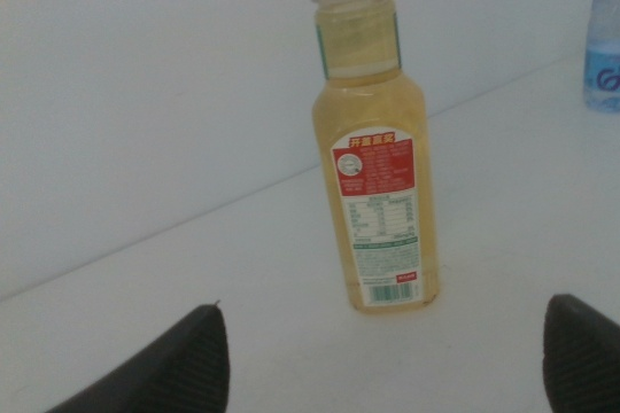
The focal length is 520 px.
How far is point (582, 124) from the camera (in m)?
0.506
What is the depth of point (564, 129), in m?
0.504
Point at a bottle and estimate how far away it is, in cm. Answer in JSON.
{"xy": [370, 118], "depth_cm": 25.1}
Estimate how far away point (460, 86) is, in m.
0.603
